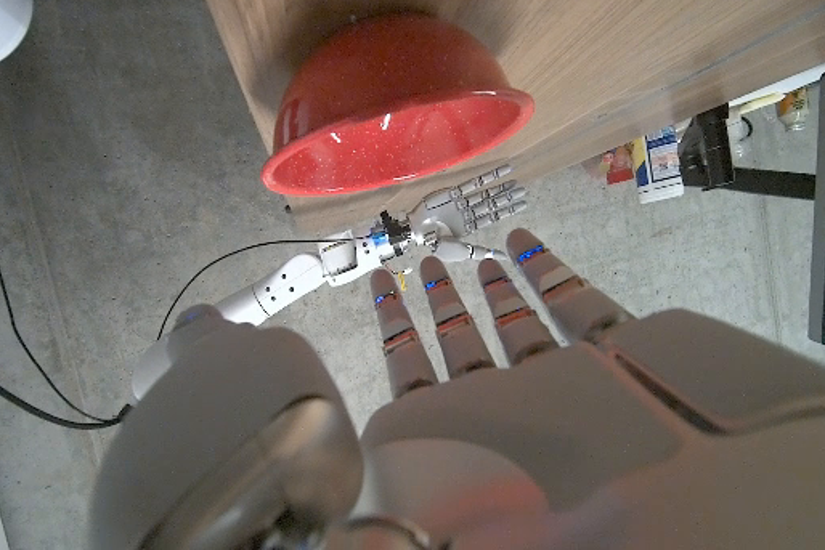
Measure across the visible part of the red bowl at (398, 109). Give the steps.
Real size ≈ 11.0 cm
Edges: (275, 131), (500, 70)
Apparent size = √((500 - 275)² + (131 - 70)²) = 233 px
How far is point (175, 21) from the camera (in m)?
0.947
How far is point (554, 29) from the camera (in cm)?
22.9
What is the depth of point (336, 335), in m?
1.067
